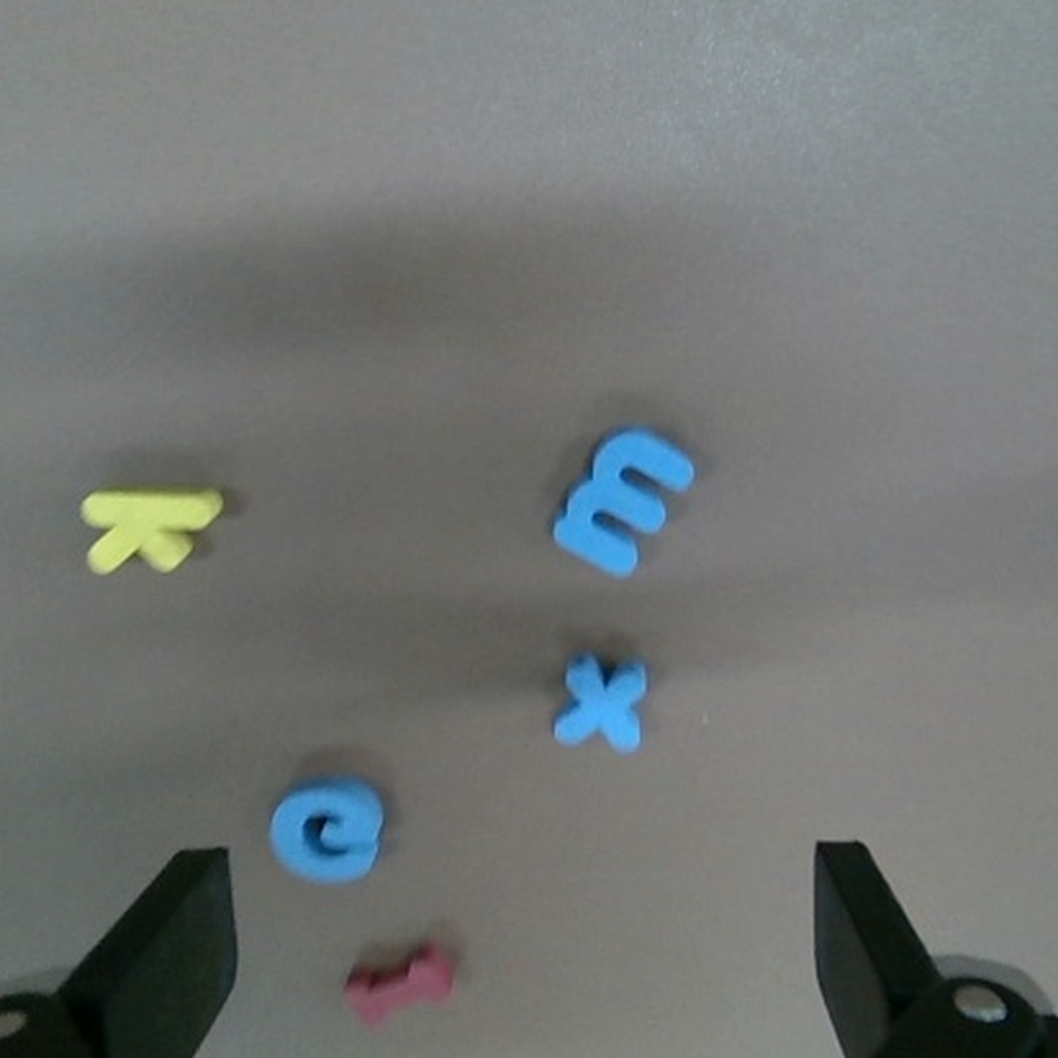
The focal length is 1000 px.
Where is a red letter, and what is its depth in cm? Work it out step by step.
Pixel: (399, 984)
Edge pixels: (347, 1002), (453, 963)
Size in pixels = √((453 - 347)² + (1002 - 963)²) = 113 px
True size ≈ 3.6 cm
Distance from the camera = focal length × true size / size in pixels = 1000 × 3.6 / 113 = 31.9 cm
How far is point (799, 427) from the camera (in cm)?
25.8
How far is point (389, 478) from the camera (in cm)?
26.3
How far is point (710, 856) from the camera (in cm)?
30.1
